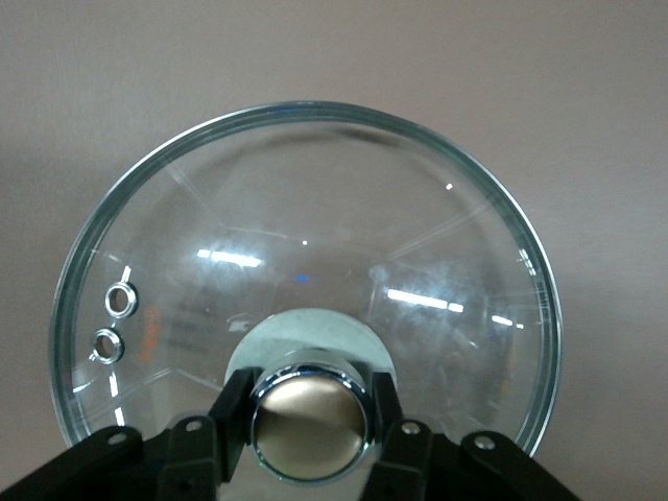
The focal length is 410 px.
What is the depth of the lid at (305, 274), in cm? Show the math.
True span ≈ 20.9 cm
Edge pixels: (64, 270), (552, 279)
Span in pixels = √((552 − 64)² + (279 − 270)²) = 488 px
Depth = focal length × true span ÷ span in pixels = 410 × 20.9 ÷ 488 = 17.6 cm
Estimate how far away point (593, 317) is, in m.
0.226
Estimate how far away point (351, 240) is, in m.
0.186
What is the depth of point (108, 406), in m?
0.189
